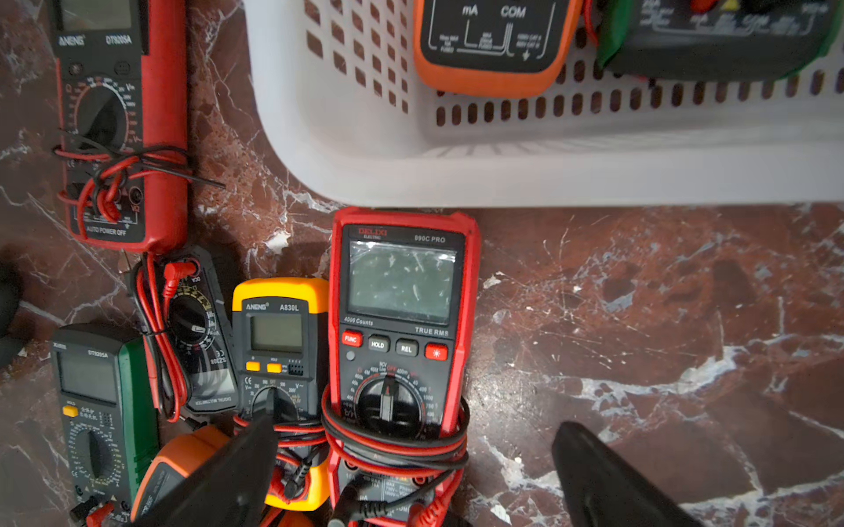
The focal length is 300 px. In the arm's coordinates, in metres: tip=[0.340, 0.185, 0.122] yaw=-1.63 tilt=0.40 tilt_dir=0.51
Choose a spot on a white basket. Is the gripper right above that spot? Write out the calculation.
White basket: at (382, 158)
Going straight down, the gripper lands at: (440, 353)
Offset right in the picture ~ -0.013 m
Offset up in the picture ~ 0.081 m
Picture right, in the arm's axes = (cos(yaw), sin(yaw)) = (cos(-1.63), sin(-1.63)) = (-0.059, -0.998)
Picture up, in the arm's axes = (-sin(yaw), cos(yaw)) = (0.998, -0.059)
Move = offset right * picture right + offset up * picture up = -0.013 * (-0.059, -0.998) + 0.081 * (0.998, -0.059) = (0.082, 0.008) m
Target = tip + move = (0.340, 0.185) + (0.082, 0.008) = (0.422, 0.193) m
Distance to move = sqrt(0.082**2 + 0.008**2) = 0.082 m
Lined up (within 0.02 m)? 0.082 >= 0.02, so no
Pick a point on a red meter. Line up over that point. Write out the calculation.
Red meter: at (405, 258)
Going straight down, the gripper lands at: (440, 353)
Offset right in the picture ~ -0.020 m
Offset up in the picture ~ 0.045 m
Picture right, in the arm's axes = (cos(yaw), sin(yaw)) = (cos(-1.63), sin(-1.63)) = (-0.059, -0.998)
Picture up, in the arm's axes = (-sin(yaw), cos(yaw)) = (0.998, -0.059)
Move = offset right * picture right + offset up * picture up = -0.020 * (-0.059, -0.998) + 0.045 * (0.998, -0.059) = (0.046, 0.017) m
Target = tip + move = (0.340, 0.185) + (0.046, 0.017) = (0.386, 0.202) m
Distance to move = sqrt(0.046**2 + 0.017**2) = 0.049 m
Lined up already (within 0.02 m)? 0.049 >= 0.02, so no
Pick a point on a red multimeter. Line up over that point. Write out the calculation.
Red multimeter: at (118, 41)
Going straight down, the gripper lands at: (440, 353)
Offset right in the picture ~ -0.212 m
Offset up in the picture ~ 0.171 m
Picture right, in the arm's axes = (cos(yaw), sin(yaw)) = (cos(-1.63), sin(-1.63)) = (-0.059, -0.998)
Picture up, in the arm's axes = (-sin(yaw), cos(yaw)) = (0.998, -0.059)
Move = offset right * picture right + offset up * picture up = -0.212 * (-0.059, -0.998) + 0.171 * (0.998, -0.059) = (0.183, 0.201) m
Target = tip + move = (0.340, 0.185) + (0.183, 0.201) = (0.523, 0.386) m
Distance to move = sqrt(0.183**2 + 0.201**2) = 0.272 m
Lined up already (within 0.02 m)? 0.272 >= 0.02, so no
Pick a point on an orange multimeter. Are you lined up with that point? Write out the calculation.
Orange multimeter: at (490, 48)
Going straight down, the gripper lands at: (440, 353)
Offset right in the picture ~ 0.020 m
Offset up in the picture ~ 0.140 m
Picture right, in the arm's axes = (cos(yaw), sin(yaw)) = (cos(-1.63), sin(-1.63)) = (-0.059, -0.998)
Picture up, in the arm's axes = (-sin(yaw), cos(yaw)) = (0.998, -0.059)
Move = offset right * picture right + offset up * picture up = 0.020 * (-0.059, -0.998) + 0.140 * (0.998, -0.059) = (0.139, -0.028) m
Target = tip + move = (0.340, 0.185) + (0.139, -0.028) = (0.479, 0.157) m
Distance to move = sqrt(0.139**2 + (-0.028)**2) = 0.142 m
Lined up (within 0.02 m)? 0.142 >= 0.02, so no
